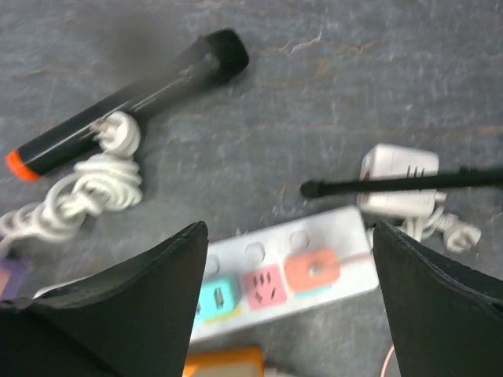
Q: Estimate how far the white power strip at (391, 161) sits to the left or right of the gripper tips. Reply in plain English.
A: To be in line with the white power strip at (391, 161), the fingertips should slide 8.6cm right.
Q: what depth is the white power strip at (391, 161) at
Reply in plain English.
A: The camera sees the white power strip at (391, 161) at a depth of 29.4cm.
Q: By how much should the gripper move forward to bring its tips level with the coloured power strip at (277, 271)? Reply in plain English.
A: Along the tool axis, the coloured power strip at (277, 271) sits beyond the tool tip by 5.4cm.
Q: Tell me the gap between the fingertips and the orange socket block at (312, 269). Reply in plain English.
A: The separation between the fingertips and the orange socket block at (312, 269) measures 12.2cm.
Q: Is the coloured power strip at (277, 271) left or right of the robot hand? Reply in plain English.
A: To line up with the coloured power strip at (277, 271), the gripper must shift left.
